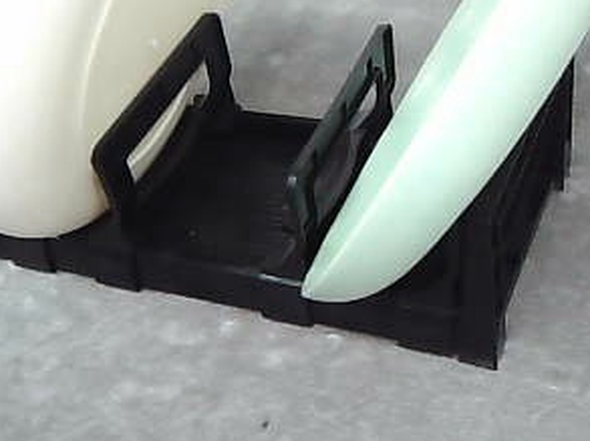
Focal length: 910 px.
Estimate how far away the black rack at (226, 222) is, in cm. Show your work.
Physical size ≈ 13.6 cm
Edge pixels: (147, 288), (206, 14)
Size in pixels = √((206 - 147)² + (288 - 14)²) = 280 px
Distance = focal length × physical size / size in pixels = 910 × 13.6 / 280 = 44.2 cm
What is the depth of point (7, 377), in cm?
41.0
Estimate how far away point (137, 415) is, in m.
0.382
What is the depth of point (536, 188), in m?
0.388
